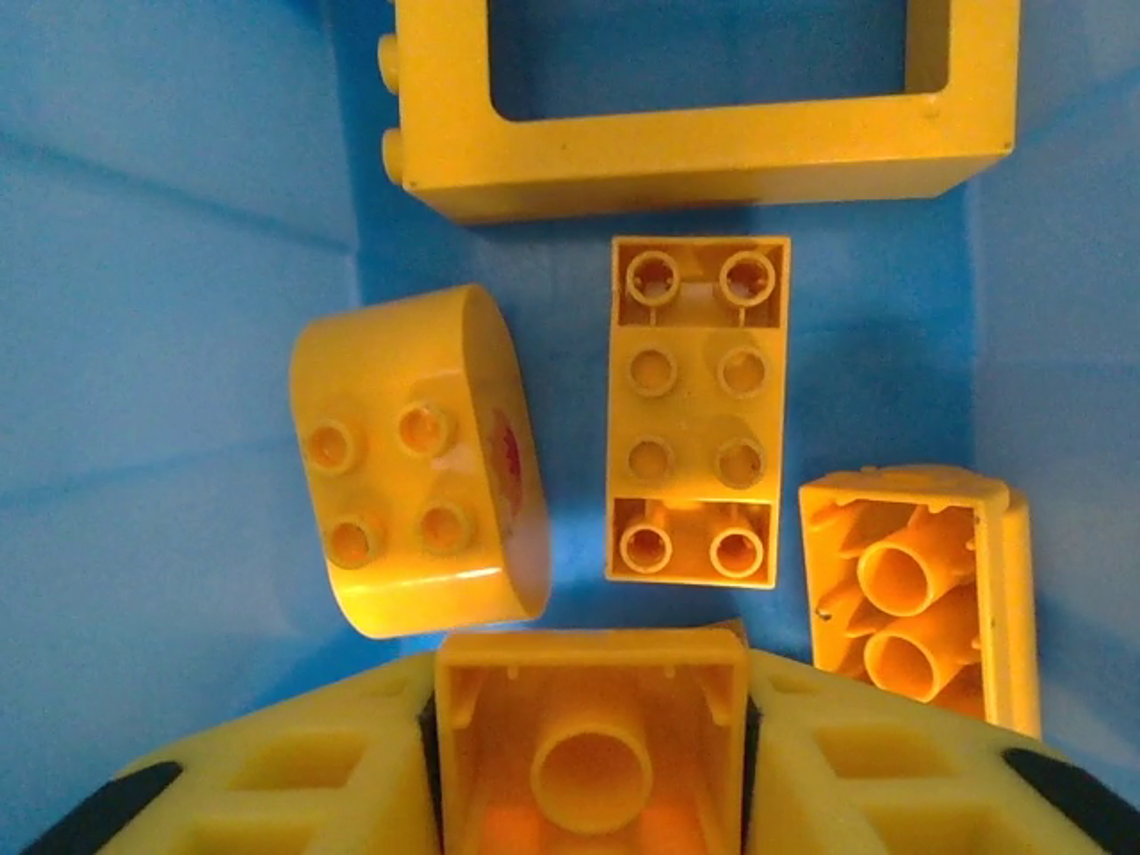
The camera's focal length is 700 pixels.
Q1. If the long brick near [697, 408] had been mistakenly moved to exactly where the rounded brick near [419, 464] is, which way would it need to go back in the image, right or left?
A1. right

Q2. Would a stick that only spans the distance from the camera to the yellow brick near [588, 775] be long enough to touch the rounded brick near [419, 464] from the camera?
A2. no

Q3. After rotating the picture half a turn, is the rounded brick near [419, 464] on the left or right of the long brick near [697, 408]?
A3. right

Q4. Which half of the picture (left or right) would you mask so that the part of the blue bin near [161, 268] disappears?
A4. left

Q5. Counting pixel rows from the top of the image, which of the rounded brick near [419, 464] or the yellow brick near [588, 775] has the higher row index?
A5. the yellow brick

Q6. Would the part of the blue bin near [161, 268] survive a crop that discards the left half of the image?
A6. no

